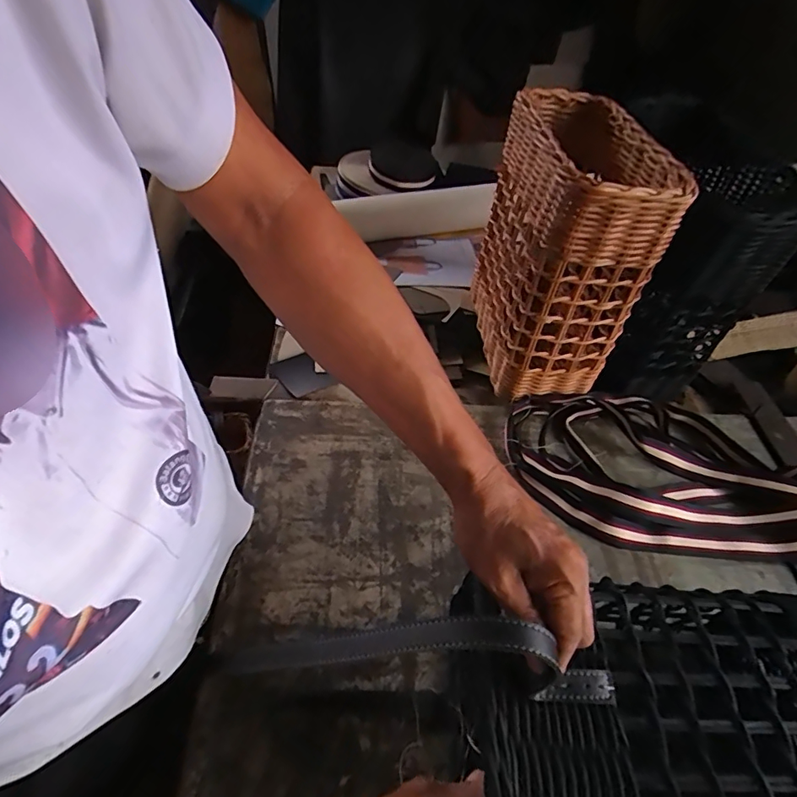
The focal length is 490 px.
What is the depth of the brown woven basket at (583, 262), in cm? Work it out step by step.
Opposite edges: (588, 92), (517, 399)
True size ~ 39.2 cm
Size in the image = sqrt((588 - 517)**2 + (399 - 92)**2) = 315 px
Depth = focal length * true size / size in the image = 490 * 39.2 / 315 = 61.0 cm
